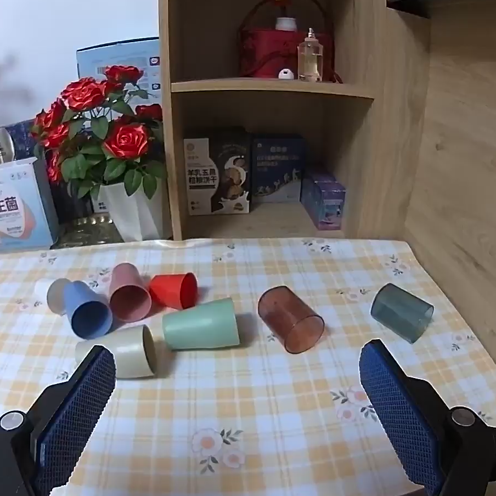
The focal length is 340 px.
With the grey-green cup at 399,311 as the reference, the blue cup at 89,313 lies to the left in the picture.
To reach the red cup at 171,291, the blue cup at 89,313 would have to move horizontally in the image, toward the right.
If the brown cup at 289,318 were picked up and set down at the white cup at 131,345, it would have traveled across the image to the left.
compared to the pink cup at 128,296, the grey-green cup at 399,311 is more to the right in this shot.
